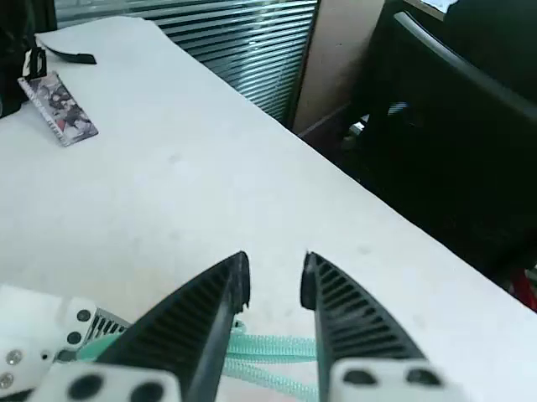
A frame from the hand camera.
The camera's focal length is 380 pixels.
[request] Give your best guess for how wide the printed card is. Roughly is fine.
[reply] 49 mm.
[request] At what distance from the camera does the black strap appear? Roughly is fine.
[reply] 605 mm.
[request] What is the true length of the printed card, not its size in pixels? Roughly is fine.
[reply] 96 mm.
